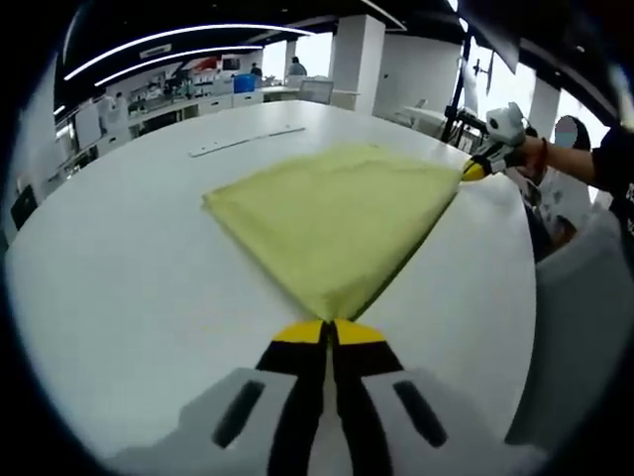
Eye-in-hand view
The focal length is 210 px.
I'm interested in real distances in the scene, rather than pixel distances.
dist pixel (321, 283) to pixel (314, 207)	101 mm.
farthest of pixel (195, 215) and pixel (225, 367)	Pixel (195, 215).
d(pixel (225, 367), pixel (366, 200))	222 mm.
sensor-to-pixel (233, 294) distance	143 mm.
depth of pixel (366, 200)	247 mm.
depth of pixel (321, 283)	149 mm.
